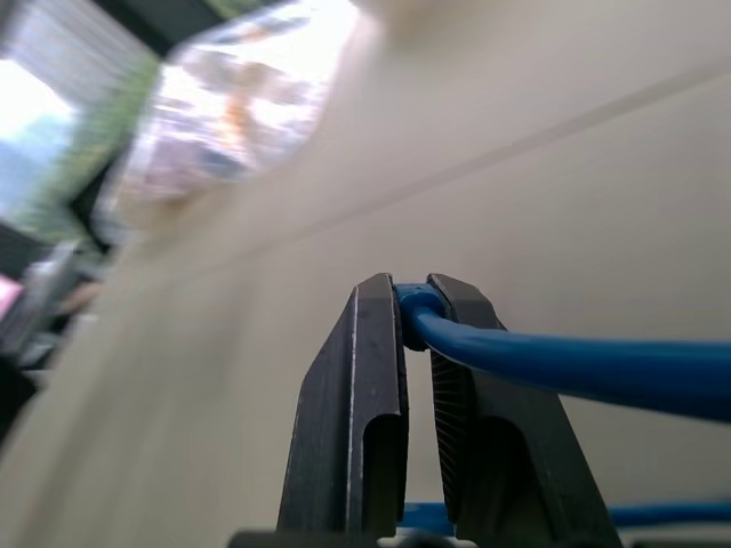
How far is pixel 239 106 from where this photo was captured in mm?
443

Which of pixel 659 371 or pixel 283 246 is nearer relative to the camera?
pixel 659 371

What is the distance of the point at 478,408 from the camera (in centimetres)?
6.2

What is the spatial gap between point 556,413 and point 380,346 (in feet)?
0.087

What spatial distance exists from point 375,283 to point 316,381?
0.99 inches

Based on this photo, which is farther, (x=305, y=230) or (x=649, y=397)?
(x=305, y=230)

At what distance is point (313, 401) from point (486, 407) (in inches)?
0.95

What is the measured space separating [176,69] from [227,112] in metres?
0.115

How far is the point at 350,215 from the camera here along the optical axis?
30.9 centimetres

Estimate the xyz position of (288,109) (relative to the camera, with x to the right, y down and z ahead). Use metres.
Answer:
(-0.069, -0.159, 0.432)

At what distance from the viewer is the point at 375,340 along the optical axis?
2.76 inches

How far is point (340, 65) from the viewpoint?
17.31 inches

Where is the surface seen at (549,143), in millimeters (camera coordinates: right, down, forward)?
(90, -62, 212)

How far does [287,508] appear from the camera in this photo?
0.055 meters

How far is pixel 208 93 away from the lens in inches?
17.52

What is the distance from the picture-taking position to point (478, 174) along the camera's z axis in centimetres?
23.7

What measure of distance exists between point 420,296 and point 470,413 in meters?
0.026

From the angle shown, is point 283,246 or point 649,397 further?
point 283,246

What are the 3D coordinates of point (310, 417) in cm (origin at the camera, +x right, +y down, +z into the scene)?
(-0.7, 2.0, 6.3)

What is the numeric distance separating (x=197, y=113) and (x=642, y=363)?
472 mm

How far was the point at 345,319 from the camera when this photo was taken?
0.075 meters
